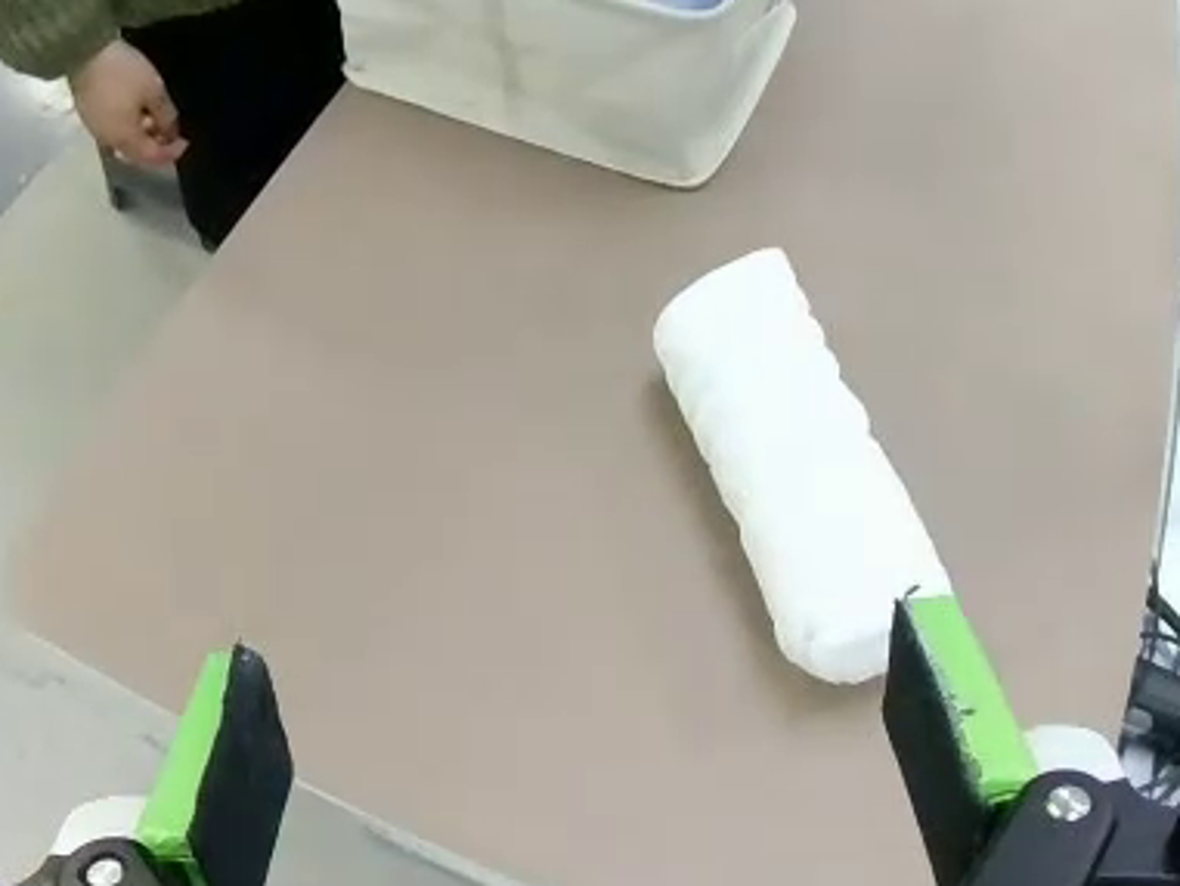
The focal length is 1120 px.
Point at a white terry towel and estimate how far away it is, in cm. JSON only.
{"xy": [834, 537], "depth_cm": 49.2}
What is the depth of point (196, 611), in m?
0.57
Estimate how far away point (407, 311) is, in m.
0.67
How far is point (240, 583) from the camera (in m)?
0.58
